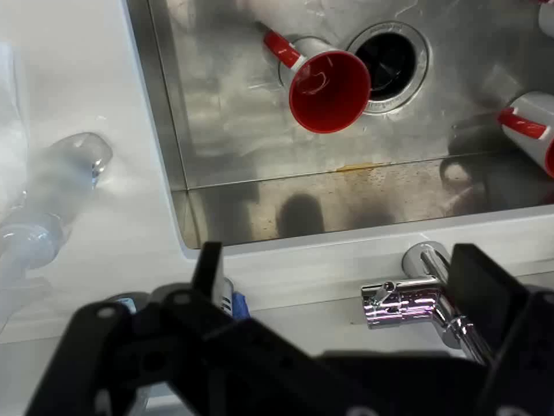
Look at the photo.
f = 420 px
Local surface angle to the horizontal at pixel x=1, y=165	10°
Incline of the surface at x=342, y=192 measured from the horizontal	90°
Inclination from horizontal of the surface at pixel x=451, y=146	4°
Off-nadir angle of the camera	33°
